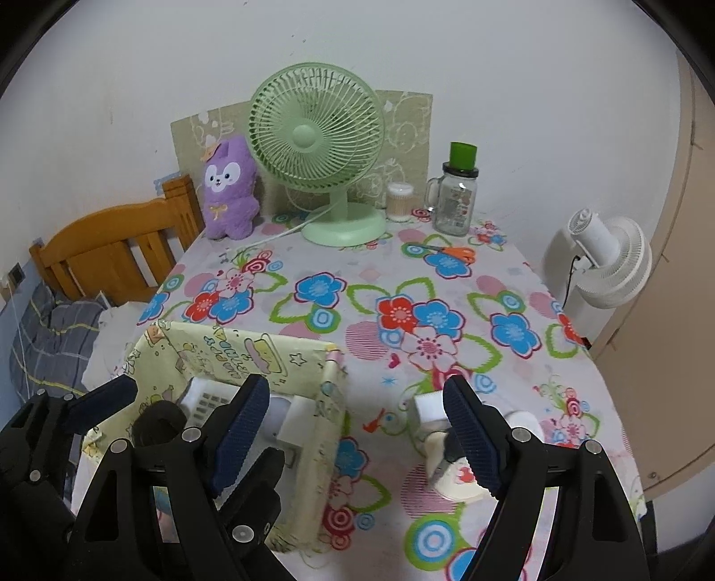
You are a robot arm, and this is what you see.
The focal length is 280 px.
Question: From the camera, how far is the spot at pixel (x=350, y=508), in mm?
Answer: 190 millimeters

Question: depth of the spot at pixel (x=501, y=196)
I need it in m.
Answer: 0.595 meters

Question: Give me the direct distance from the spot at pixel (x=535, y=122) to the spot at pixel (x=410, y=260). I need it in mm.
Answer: 505 millimeters

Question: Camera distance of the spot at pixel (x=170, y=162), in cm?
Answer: 49.0 centimeters

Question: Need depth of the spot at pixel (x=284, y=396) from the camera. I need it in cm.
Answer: 25.4 centimeters

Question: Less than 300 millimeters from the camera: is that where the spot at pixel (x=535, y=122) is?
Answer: no

